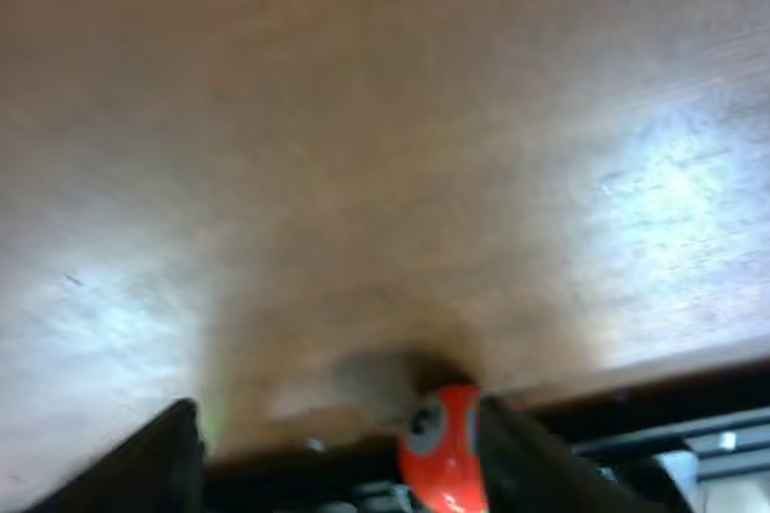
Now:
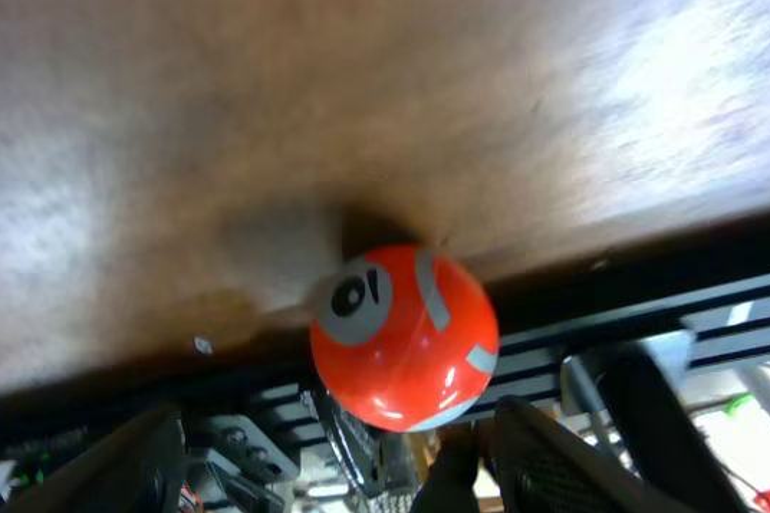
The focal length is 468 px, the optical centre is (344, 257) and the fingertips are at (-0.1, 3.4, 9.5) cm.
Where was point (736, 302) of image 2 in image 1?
[721, 431]
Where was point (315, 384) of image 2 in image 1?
[400, 481]
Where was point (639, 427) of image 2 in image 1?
out of view
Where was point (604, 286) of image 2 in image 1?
[625, 414]
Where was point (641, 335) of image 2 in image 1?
[657, 453]
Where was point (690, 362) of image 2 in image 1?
[697, 477]
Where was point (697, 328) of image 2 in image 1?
[697, 449]
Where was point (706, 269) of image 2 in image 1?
[696, 405]
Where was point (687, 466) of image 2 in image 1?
out of view
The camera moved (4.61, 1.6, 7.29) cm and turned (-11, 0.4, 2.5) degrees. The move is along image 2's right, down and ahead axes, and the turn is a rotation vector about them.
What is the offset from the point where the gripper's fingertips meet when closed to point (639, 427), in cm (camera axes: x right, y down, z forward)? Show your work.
Match in image 1: out of view, so can't triangulate
Depth by eye ≈ 15.9 cm
Right of the camera ≈ 10.2 cm
Down from the camera ≈ 5.9 cm
From the fingertips = (right, down, depth) - fingertips = (10.2, 5.9, 15.9) - (-0.1, 3.4, 9.5) = (10.3, 2.5, 6.4) cm
Would the fingertips close on that exact spot? no
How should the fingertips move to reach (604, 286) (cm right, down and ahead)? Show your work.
Match in image 1: (625, 414)
Lens distortion: small, but there's too little parallax to triangulate reliably
Depth by eye ≈ 17.1 cm
Right of the camera = (x - centre x) × depth / focal length = (604 - 344) × 17.1 / 468 = 9.5 cm
Down from the camera = (y - centre y) × depth / focal length = (286 - 257) × 17.1 / 468 = 1.1 cm
From the fingertips = (right, down, depth) - fingertips = (9.5, 1.1, 17.1) - (-0.1, 3.4, 9.5) = (9.6, -2.3, 7.6) cm
Would the fingertips close on that exact spot? no
